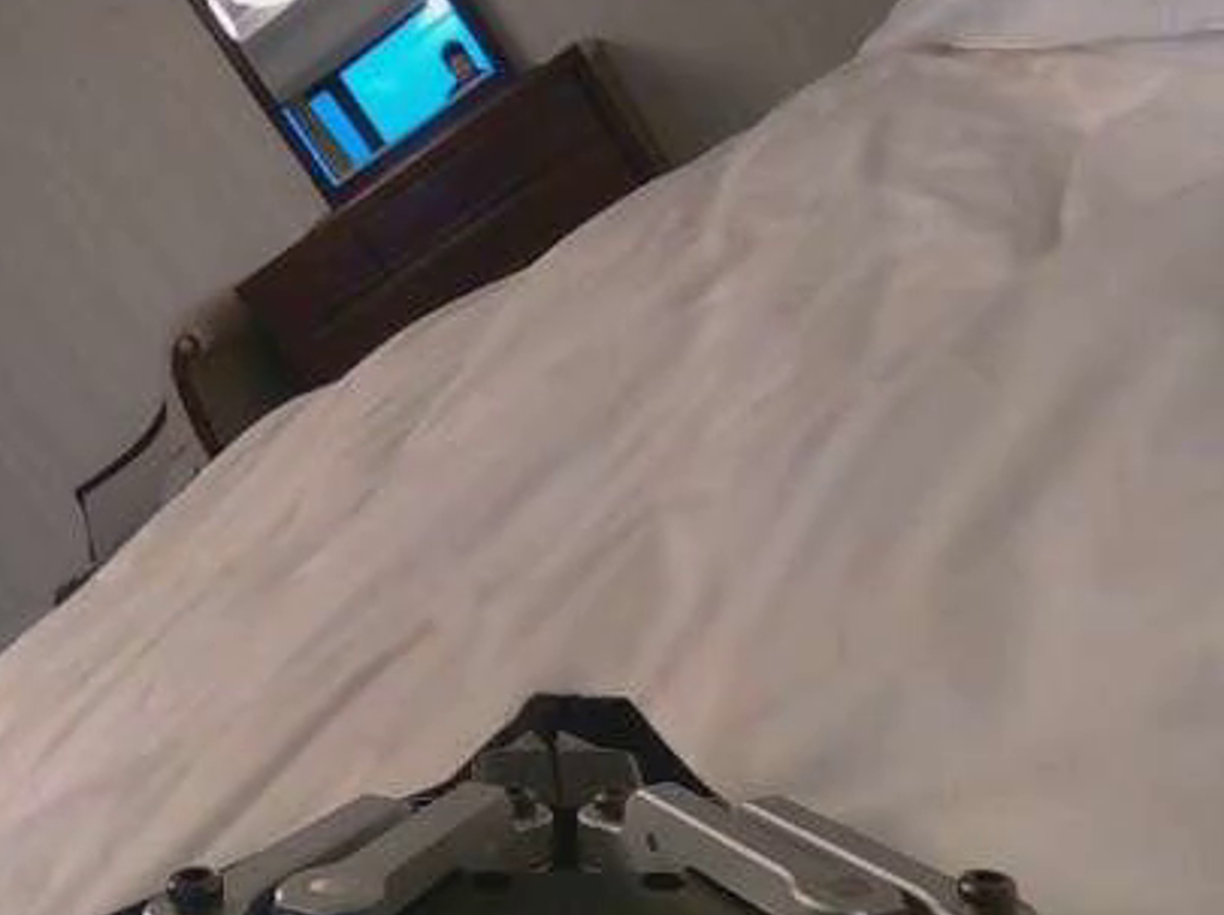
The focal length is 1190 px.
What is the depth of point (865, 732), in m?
0.286
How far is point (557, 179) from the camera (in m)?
3.052
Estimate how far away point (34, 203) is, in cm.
386.0
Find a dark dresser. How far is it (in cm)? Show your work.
Pixel: (542, 155)
Opposite edges: (265, 331), (623, 106)
Apparent size = sqrt((623 - 265)**2 + (331 - 106)**2) = 423 px
Physical size ~ 115.8 cm
Distance = focal length * physical size / apparent size = 1190 * 115.8 / 423 = 325.8 cm
